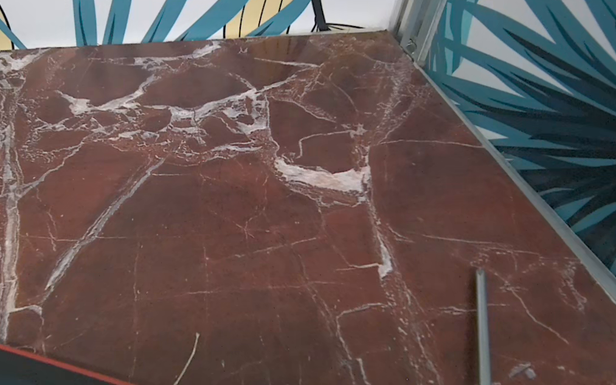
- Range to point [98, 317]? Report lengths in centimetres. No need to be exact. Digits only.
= 19
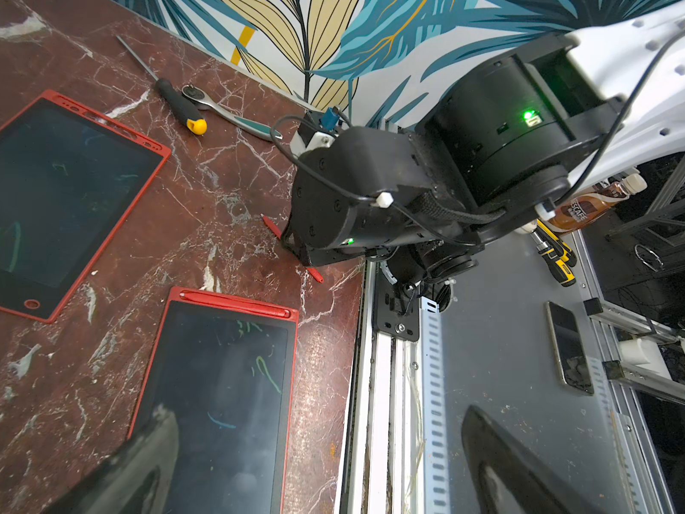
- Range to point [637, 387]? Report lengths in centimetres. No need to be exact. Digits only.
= 60
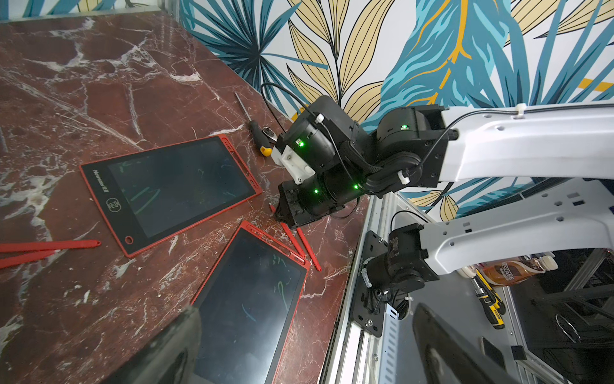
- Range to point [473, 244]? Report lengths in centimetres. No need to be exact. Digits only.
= 29
